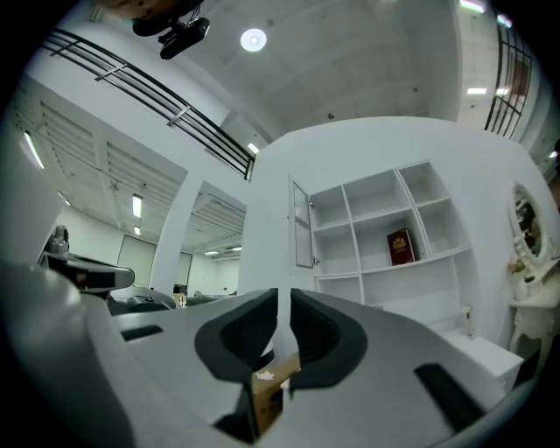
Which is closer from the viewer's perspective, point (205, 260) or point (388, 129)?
point (388, 129)

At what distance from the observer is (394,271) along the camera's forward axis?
0.666 metres

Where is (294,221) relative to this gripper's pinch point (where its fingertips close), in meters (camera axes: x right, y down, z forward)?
(0.073, -0.064, 0.615)

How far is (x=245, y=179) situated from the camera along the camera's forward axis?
2104 millimetres

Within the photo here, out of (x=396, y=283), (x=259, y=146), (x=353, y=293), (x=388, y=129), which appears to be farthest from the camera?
(x=259, y=146)

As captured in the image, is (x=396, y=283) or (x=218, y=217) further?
(x=218, y=217)

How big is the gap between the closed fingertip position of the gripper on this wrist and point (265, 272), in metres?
1.289

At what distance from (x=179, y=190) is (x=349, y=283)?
175.3 centimetres

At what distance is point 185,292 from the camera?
503.2cm

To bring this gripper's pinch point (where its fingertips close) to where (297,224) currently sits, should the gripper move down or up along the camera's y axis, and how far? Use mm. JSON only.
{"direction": "up", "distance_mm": 49}

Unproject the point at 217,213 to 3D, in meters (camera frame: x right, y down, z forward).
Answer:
(-1.306, -0.216, 2.490)

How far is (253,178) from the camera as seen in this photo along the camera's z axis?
2125 mm

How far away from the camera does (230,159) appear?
2164 mm

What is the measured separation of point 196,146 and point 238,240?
280.0 centimetres

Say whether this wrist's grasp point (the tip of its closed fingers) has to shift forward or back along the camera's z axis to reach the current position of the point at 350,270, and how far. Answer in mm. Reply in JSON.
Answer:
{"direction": "forward", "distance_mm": 737}

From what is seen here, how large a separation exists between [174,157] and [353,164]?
6.189ft

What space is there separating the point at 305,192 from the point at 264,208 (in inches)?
31.50

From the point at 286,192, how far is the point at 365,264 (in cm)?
109.3

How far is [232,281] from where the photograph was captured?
16.252ft

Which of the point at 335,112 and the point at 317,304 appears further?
the point at 335,112

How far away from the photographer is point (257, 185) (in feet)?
6.445

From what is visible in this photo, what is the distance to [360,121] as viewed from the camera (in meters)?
1.208

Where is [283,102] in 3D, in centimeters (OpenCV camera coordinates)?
(4.0, -327.3, 282.5)

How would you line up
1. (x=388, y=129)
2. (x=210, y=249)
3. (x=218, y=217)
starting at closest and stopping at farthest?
(x=388, y=129), (x=218, y=217), (x=210, y=249)

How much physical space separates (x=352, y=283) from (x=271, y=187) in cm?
142.4

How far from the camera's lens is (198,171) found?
1.368 metres

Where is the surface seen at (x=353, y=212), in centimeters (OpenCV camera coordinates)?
(55.4, -9.1, 96.1)
